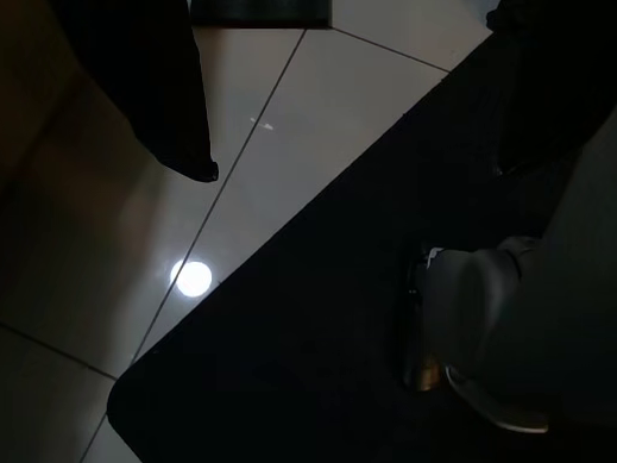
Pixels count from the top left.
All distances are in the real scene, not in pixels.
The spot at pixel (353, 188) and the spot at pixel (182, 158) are 557 millimetres apart.
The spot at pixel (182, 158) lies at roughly 97 millimetres from the camera.
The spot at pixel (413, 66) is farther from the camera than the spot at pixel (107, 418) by 158 millimetres.
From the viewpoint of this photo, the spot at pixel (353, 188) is 646 millimetres away.
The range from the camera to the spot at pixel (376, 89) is 692 millimetres.
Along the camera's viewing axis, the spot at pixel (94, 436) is 550 millimetres out.
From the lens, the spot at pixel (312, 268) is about 611 millimetres away.
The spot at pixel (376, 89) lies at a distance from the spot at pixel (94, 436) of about 582 millimetres.
